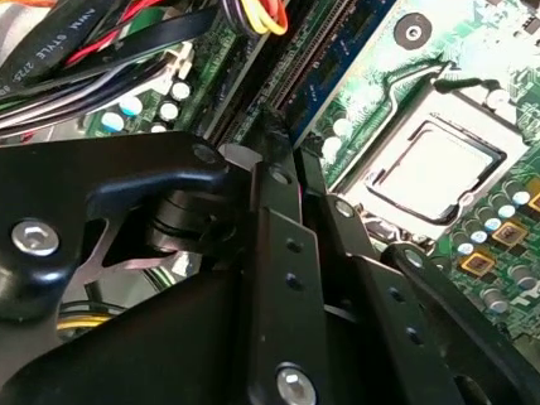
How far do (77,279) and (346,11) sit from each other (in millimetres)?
110

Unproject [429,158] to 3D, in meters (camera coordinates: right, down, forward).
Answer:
(0.057, -0.016, 0.181)

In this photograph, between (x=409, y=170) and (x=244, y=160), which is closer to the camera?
(x=244, y=160)

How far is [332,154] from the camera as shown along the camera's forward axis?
18.5 centimetres

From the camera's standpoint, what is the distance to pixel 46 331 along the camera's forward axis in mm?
69

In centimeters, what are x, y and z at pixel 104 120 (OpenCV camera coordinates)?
(-5.8, -2.9, 17.0)

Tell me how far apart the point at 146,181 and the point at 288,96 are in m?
0.08

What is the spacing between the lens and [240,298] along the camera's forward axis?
0.08 meters

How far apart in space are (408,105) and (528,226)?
0.08 meters

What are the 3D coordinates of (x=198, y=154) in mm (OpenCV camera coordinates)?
(-16, -11, 112)

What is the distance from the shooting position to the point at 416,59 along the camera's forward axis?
164 millimetres

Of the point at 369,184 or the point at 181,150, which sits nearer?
the point at 181,150

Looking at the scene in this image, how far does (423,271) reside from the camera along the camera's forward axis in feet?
0.39

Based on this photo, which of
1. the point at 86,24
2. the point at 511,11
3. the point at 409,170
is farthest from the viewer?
the point at 409,170

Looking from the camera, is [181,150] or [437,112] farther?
[437,112]

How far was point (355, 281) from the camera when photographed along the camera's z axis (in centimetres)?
9.8

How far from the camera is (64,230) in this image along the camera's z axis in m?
0.07

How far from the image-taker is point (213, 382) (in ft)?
0.22

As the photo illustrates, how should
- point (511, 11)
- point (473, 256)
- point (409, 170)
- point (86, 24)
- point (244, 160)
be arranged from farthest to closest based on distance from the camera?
point (473, 256) > point (409, 170) > point (511, 11) > point (244, 160) > point (86, 24)

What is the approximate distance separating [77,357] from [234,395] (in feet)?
0.07

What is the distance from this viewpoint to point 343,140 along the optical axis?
18.1 centimetres

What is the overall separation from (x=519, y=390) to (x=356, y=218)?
51 mm

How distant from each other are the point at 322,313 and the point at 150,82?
8.4 centimetres
